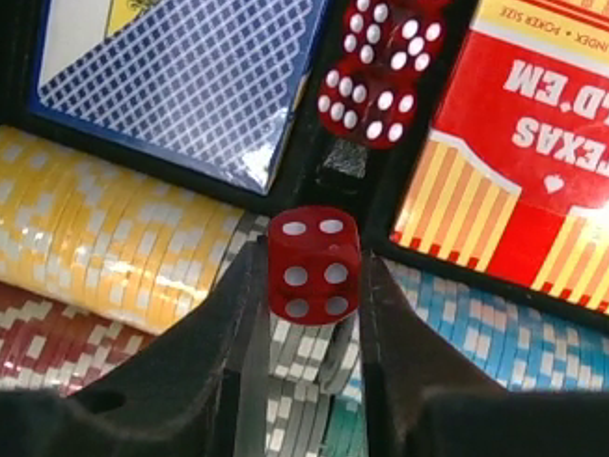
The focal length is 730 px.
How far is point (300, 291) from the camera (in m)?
0.146
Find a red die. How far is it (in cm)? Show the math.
Location: (313, 250)
Opposite edges: (312, 206), (316, 325)
Size in the image = √((316 − 312)² + (325 − 206)²) = 119 px
Real size ≈ 2.4 cm
Depth = focal length × real size / size in the image = 730 × 2.4 / 119 = 14.7 cm
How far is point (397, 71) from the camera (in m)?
0.173
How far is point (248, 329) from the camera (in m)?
0.106
